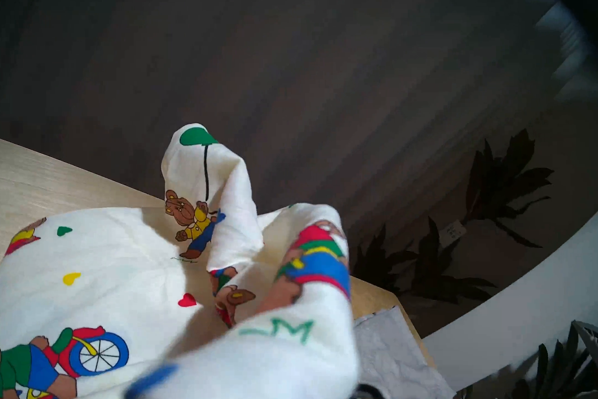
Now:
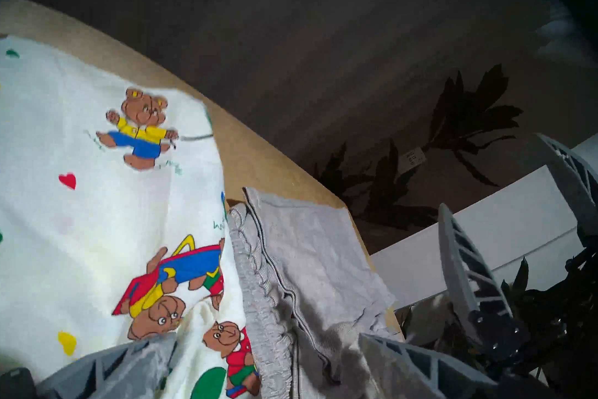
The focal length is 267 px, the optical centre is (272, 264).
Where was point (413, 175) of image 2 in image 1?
[456, 247]
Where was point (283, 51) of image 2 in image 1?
[322, 159]
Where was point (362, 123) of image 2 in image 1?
[398, 203]
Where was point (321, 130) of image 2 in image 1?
[360, 215]
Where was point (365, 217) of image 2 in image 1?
[413, 292]
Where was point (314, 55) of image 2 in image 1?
[349, 157]
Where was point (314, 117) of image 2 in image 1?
[353, 206]
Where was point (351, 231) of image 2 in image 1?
[405, 328]
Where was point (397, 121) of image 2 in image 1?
[432, 197]
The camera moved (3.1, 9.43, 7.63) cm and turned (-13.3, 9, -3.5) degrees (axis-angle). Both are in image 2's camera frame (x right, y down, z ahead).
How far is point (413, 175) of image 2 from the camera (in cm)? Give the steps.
Same point in image 1: (456, 247)
Lens distortion: too large to triangulate
Depth by eye ~ 117.5 cm
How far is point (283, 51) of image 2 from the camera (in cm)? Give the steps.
Same point in image 1: (322, 159)
Lens distortion: too large to triangulate
Depth by eye ~ 77.0 cm
